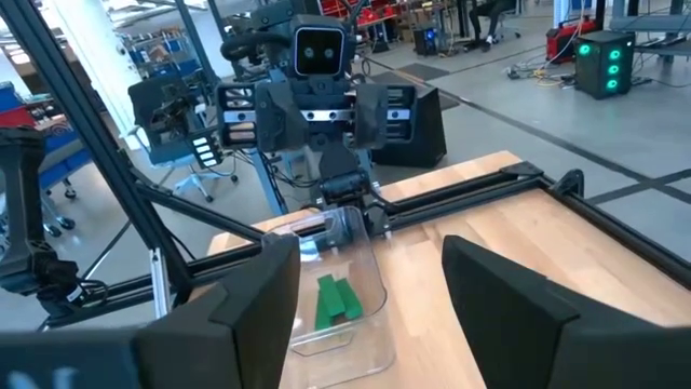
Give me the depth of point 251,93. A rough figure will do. Around 0.3 m.
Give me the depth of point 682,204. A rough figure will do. Around 1.7 m.
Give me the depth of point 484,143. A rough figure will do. Around 2.9 m.
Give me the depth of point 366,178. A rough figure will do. Around 0.6 m.
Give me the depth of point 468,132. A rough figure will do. Around 3.1 m.
